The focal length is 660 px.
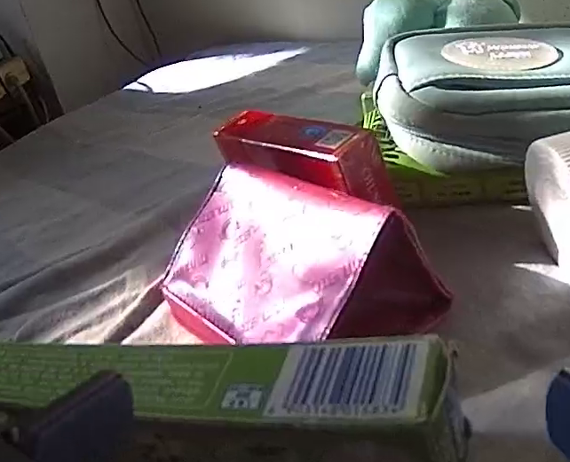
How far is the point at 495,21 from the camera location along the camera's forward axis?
0.411m

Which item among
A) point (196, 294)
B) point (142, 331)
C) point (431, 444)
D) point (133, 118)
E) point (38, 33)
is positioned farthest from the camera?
point (38, 33)

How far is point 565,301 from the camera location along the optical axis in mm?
217

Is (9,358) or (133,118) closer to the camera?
(9,358)

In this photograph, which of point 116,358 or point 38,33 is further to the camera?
point 38,33

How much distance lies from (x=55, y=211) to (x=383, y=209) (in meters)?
0.297

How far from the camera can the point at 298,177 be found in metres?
0.267

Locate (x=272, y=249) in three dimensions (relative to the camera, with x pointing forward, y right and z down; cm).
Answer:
(23.6, -0.5, 0.7)

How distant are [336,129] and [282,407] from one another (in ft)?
0.442

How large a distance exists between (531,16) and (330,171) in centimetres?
30.7

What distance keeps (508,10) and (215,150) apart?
8.84 inches

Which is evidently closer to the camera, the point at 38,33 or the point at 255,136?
the point at 255,136

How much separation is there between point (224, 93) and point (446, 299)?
1.248ft

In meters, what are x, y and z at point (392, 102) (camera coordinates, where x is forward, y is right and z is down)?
(0.282, 0.047, -0.056)

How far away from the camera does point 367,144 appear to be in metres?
0.253

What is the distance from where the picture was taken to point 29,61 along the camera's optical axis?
803 millimetres

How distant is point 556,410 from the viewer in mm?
127

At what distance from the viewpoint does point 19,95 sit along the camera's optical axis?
2.456ft

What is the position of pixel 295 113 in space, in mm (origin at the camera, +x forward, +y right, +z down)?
(467, 7, -84)

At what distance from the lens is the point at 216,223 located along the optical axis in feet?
0.869

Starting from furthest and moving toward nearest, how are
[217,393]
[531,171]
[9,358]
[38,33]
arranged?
1. [38,33]
2. [531,171]
3. [9,358]
4. [217,393]

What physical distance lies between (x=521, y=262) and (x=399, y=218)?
68 mm

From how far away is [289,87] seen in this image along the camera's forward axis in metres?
0.529
